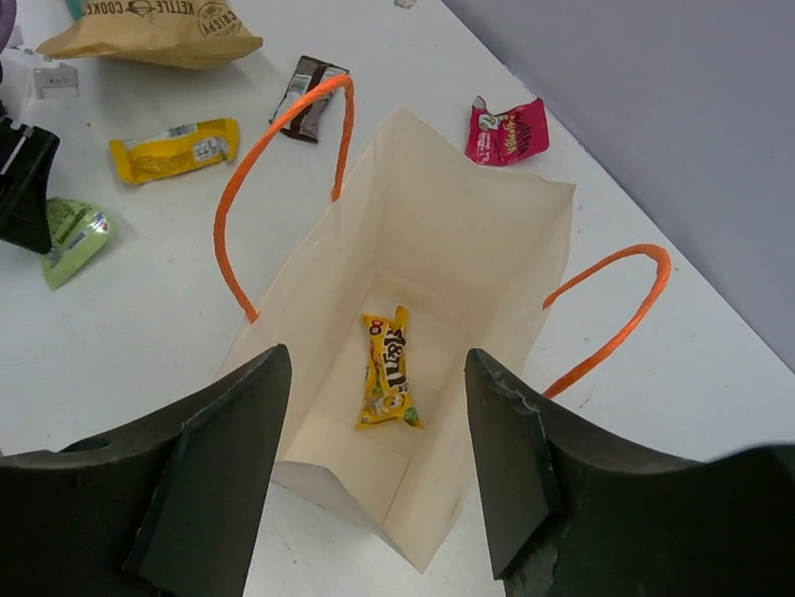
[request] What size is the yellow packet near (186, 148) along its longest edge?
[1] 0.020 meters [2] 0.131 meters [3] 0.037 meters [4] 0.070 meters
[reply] 2
